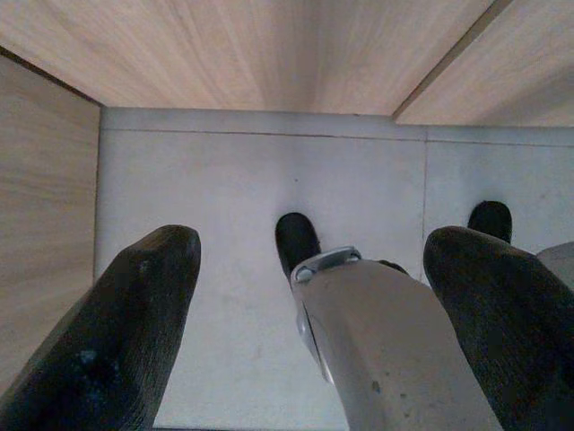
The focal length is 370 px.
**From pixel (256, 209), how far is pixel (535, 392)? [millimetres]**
586

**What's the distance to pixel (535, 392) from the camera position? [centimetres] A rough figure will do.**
6

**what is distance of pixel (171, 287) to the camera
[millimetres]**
77

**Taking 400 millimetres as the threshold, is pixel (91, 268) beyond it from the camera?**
Yes.

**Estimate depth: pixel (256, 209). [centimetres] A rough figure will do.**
64

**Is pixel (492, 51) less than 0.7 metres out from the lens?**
Yes.

